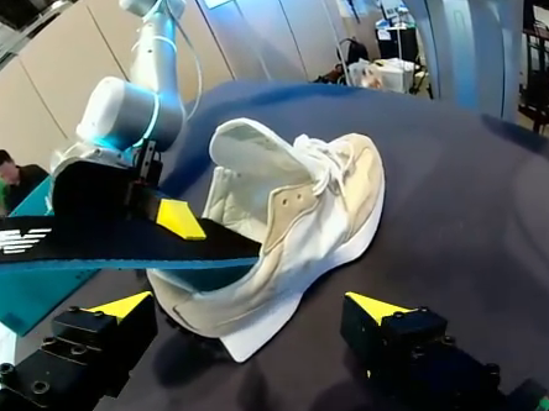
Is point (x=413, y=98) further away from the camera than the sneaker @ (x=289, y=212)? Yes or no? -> yes
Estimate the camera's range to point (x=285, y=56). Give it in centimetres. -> About 226.5 centimetres.
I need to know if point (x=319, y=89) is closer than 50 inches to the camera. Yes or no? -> yes
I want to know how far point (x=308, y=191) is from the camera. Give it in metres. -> Approximately 0.197 metres.
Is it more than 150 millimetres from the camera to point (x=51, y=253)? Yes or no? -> no
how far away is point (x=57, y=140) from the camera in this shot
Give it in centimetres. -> It's 166.4 centimetres away.
